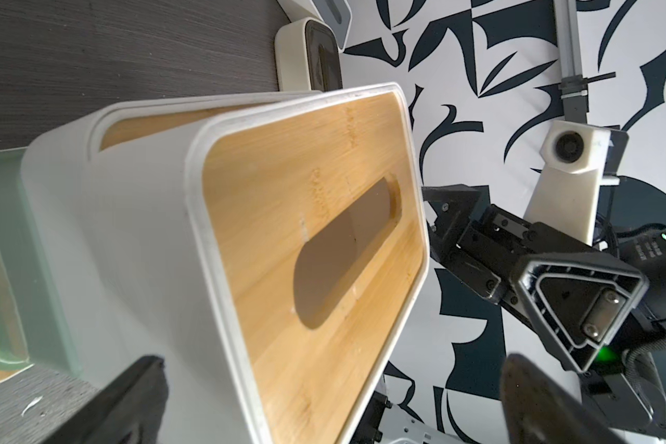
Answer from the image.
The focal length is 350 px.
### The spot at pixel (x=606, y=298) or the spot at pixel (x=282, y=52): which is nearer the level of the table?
The spot at pixel (x=282, y=52).

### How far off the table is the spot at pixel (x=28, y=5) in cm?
Approx. 0.0 cm.

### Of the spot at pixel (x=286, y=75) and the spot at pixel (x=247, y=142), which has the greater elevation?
The spot at pixel (x=247, y=142).

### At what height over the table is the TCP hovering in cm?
Approx. 32.9 cm.

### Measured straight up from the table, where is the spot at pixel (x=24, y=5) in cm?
Approx. 0.0 cm.

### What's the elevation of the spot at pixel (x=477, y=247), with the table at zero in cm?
Approx. 33.4 cm.

